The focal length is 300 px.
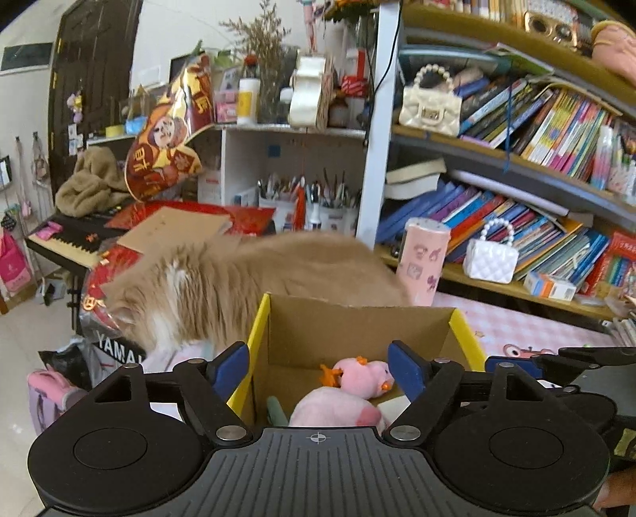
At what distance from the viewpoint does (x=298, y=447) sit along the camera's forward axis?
2.19 inches

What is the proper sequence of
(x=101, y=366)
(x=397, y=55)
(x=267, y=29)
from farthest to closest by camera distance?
(x=101, y=366) → (x=267, y=29) → (x=397, y=55)

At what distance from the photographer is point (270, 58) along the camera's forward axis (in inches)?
25.21

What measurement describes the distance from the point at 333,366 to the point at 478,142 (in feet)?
1.740

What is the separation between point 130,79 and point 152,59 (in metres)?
0.170

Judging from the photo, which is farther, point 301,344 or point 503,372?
point 301,344

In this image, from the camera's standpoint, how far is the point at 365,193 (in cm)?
59.9

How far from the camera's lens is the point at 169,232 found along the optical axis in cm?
64.1

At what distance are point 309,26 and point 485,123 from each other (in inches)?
21.45

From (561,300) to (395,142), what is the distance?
1.872ft

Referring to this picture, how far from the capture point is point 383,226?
2.285 feet

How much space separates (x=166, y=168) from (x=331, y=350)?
66.5cm

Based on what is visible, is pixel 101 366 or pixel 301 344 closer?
pixel 301 344

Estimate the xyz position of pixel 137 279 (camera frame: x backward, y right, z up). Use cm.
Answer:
(-38.8, -27.4, -0.8)

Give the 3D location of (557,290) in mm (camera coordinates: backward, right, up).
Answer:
(-552, 580, -41)

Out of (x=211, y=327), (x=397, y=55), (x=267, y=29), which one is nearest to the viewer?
(x=211, y=327)

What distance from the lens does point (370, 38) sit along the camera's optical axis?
1.895ft

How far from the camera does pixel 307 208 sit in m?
0.753

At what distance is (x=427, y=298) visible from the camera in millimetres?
536

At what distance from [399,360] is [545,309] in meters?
0.727

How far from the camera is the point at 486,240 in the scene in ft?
2.010

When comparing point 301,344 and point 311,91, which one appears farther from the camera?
point 311,91

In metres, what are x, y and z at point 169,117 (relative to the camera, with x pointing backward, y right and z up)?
(-0.654, -0.409, 0.429)
